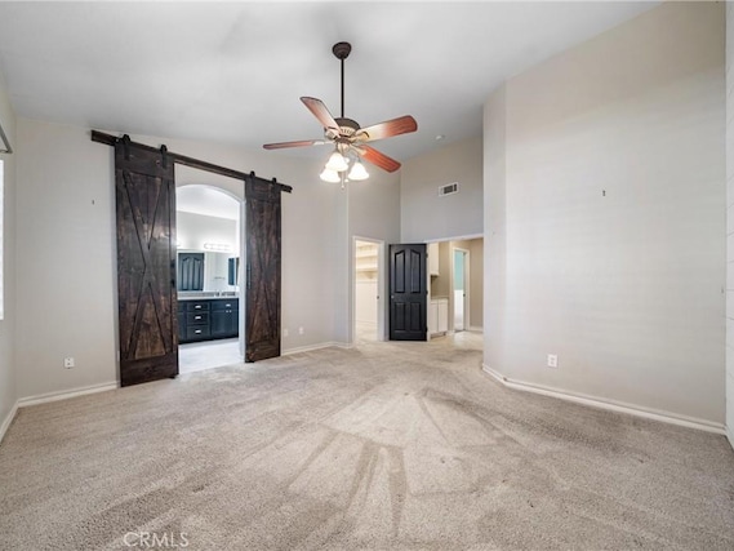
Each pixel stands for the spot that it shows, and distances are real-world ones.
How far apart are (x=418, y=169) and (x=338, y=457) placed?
5.47 m

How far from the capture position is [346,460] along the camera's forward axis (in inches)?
82.7

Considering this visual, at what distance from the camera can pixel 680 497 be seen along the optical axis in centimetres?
180

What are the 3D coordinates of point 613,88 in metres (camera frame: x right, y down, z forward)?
(2.25, -1.71, 2.99)

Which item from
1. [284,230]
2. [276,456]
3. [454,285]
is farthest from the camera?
[454,285]

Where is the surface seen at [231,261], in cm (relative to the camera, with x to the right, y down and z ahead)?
(-327, -34, 762)

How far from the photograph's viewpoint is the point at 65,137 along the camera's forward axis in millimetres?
3278

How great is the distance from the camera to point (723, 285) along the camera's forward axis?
254 centimetres

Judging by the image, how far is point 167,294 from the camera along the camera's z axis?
3.87 metres

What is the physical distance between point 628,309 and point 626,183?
1.11 metres

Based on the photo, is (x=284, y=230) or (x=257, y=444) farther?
(x=284, y=230)

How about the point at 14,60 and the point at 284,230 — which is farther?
the point at 284,230

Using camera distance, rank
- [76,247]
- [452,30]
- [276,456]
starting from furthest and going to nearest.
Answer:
[76,247]
[452,30]
[276,456]

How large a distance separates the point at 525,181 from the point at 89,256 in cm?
481

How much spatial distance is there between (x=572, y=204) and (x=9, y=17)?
4714 millimetres

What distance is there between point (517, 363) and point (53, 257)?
501 cm

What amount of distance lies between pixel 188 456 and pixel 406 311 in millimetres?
4691

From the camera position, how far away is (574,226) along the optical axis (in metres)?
3.20

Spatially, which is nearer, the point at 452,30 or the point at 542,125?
the point at 452,30

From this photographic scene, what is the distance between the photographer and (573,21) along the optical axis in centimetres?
279

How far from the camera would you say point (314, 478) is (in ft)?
6.25

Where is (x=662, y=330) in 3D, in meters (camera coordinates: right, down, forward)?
(2.48, 0.47, 2.77)

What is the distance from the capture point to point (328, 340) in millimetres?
5753
